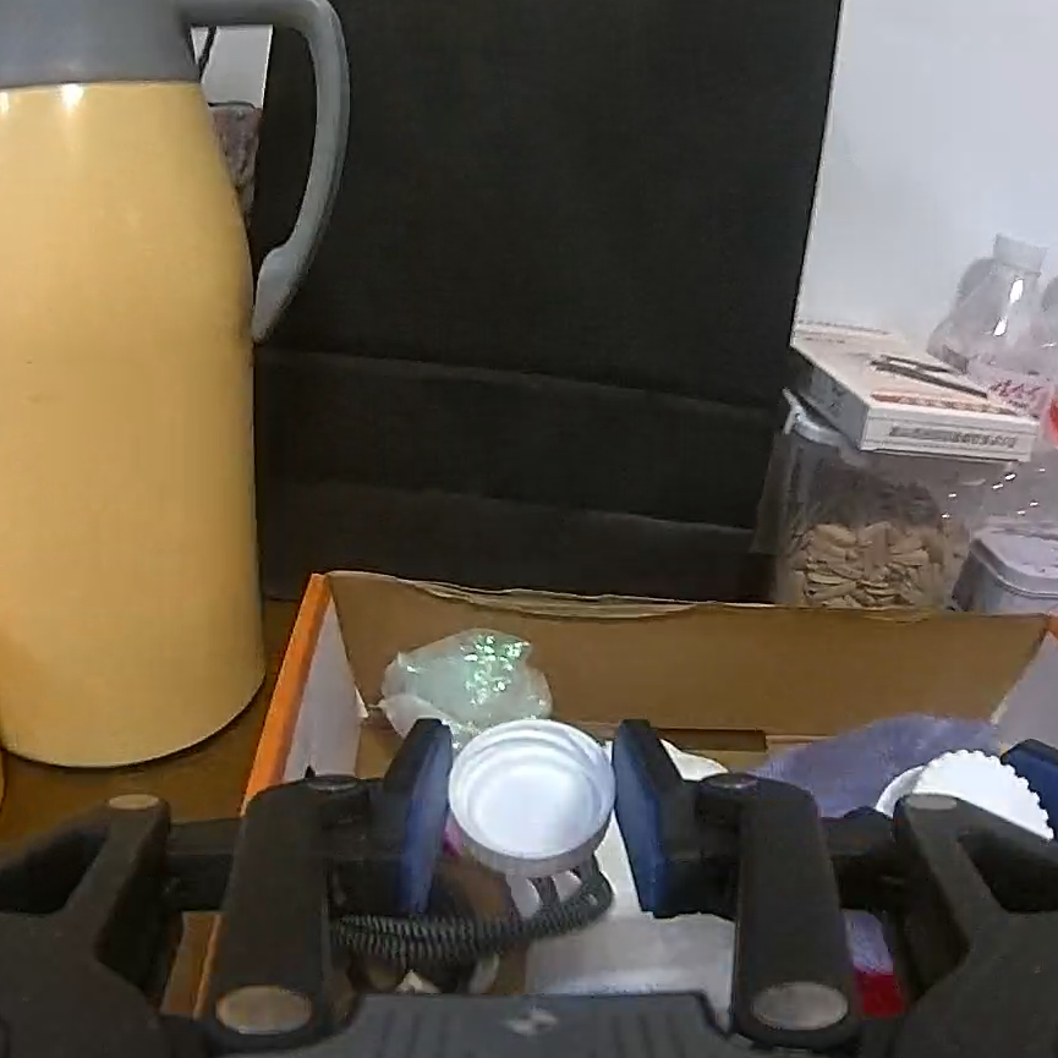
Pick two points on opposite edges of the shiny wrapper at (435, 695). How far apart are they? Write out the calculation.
Real size: about 5.8 cm
Endpoints: (381, 712), (536, 665)
Apparent size = sqrt((536 - 381)^2 + (712 - 665)^2) = 162 px
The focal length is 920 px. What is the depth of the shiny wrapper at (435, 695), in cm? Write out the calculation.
Distance from the camera = focal length * real size / apparent size = 920 * 5.8 / 162 = 32.9 cm
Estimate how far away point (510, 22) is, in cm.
35.8
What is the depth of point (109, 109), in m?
0.250
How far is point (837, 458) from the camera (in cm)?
41.4
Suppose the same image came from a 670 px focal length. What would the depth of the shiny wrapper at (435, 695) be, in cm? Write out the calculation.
Distance from the camera = focal length * real size / apparent size = 670 * 5.8 / 162 = 24.0 cm
